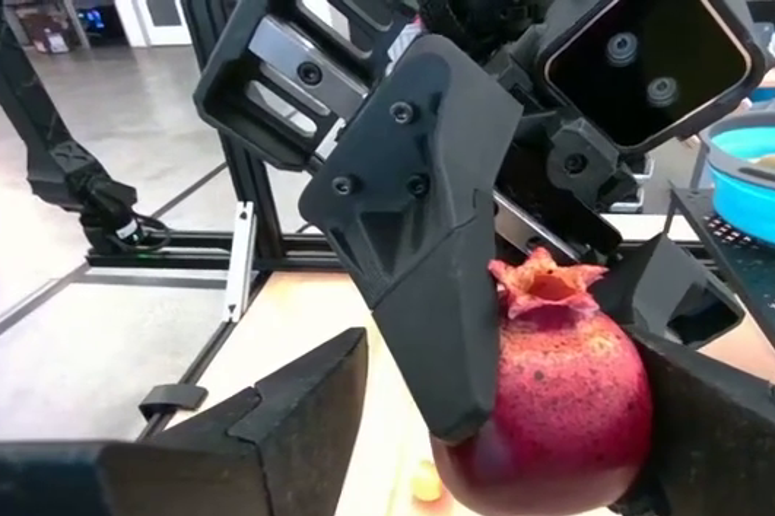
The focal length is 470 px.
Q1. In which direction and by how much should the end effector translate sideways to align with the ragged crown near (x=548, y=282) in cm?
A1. right 0.8

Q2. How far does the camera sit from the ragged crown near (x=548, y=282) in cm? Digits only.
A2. 8.6

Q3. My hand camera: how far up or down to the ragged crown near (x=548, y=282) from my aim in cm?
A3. up 2.2

